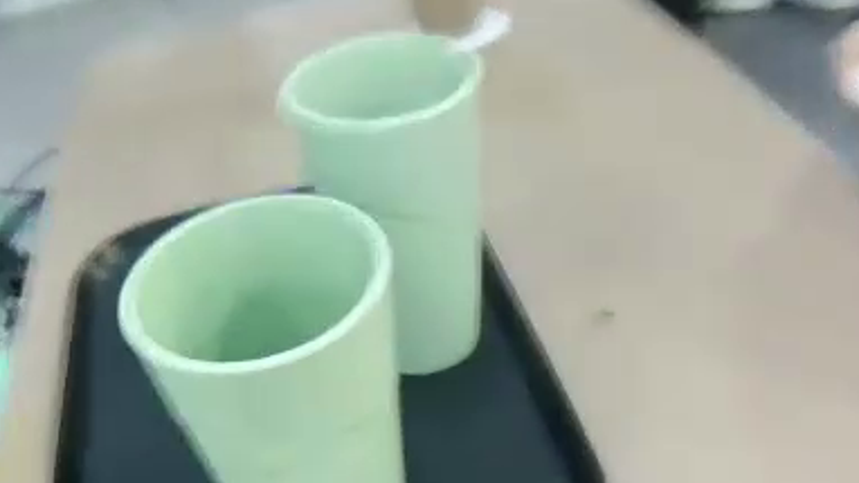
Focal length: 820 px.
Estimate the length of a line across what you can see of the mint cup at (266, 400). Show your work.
Physical size ≈ 7.6 cm
Edge pixels: (165, 406), (396, 393)
Size in pixels = sqrt((396 - 165)^2 + (406 - 393)^2) = 231 px
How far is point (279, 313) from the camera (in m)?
0.31
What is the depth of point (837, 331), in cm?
38.8
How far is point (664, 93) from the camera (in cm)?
59.8
